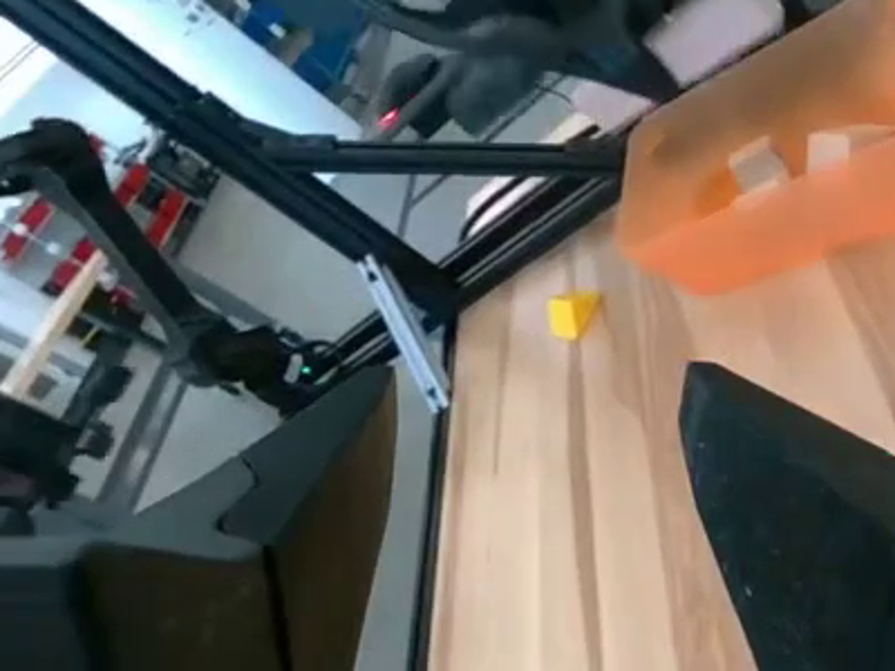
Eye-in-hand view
Pulling the orange tray at [849, 74] to centre it in the picture: is the leading edge its right or left side?
Answer:
left
For someone being photographed and looking back at this camera, is the orange tray at [849, 74] on their right or left?
Answer:
left
Which direction, left or right, do you sweep the yellow block at [569, 309] to get it closer to the gripper, as the camera sees it?
Answer:
left
